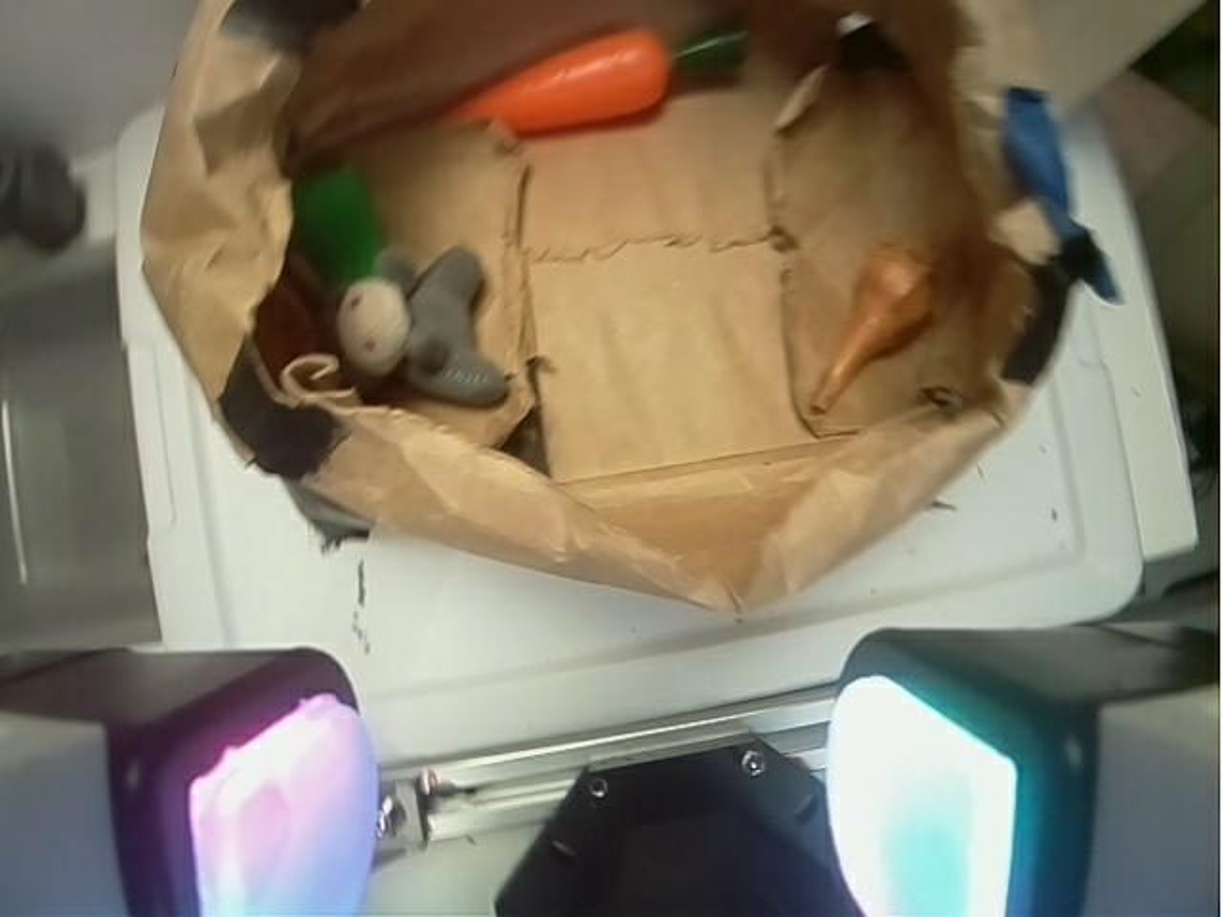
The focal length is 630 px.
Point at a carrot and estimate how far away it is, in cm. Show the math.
Location: (608, 77)
Endpoints: (456, 121), (671, 60)
Size in the image = sqrt((671 - 456)**2 + (121 - 60)**2) = 223 px
Physical size ~ 9.1 cm
Distance from the camera = focal length * physical size / size in the image = 630 * 9.1 / 223 = 25.7 cm
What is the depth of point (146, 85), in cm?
25.3
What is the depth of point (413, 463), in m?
0.137
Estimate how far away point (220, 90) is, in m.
0.156
